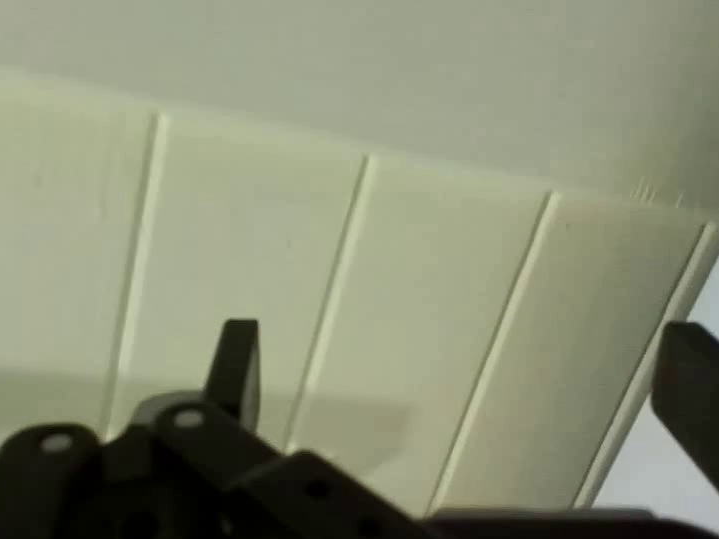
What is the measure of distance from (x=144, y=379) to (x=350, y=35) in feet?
0.544

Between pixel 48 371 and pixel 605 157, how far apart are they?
9.65 inches

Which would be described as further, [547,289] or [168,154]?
[547,289]

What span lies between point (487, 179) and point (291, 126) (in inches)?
3.44

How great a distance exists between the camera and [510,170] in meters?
0.300

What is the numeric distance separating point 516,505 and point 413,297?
150 millimetres

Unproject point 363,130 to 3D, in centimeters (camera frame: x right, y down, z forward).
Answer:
(0.1, -5.1, 27.0)

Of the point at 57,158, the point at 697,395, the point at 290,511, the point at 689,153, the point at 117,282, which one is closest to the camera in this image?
the point at 290,511

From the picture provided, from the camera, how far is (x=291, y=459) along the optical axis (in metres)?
0.097

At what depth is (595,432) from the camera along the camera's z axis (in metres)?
0.388

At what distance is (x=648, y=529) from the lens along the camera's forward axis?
0.096 metres

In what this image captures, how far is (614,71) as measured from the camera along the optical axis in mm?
286

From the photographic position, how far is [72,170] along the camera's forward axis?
0.263 meters

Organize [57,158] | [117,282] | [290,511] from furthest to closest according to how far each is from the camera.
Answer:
[117,282] → [57,158] → [290,511]

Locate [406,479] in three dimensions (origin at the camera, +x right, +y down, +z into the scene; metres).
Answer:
(0.023, 0.106, 0.372)

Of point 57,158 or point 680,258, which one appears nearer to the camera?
point 57,158

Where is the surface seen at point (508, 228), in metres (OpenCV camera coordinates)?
(0.063, -0.018, 0.318)

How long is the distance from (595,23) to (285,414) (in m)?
0.207

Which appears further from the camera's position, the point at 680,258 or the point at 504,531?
the point at 680,258

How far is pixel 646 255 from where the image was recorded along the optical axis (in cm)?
34.1

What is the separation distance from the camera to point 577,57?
0.915 ft

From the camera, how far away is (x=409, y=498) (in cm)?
37.8

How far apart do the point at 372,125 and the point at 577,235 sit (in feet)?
0.374
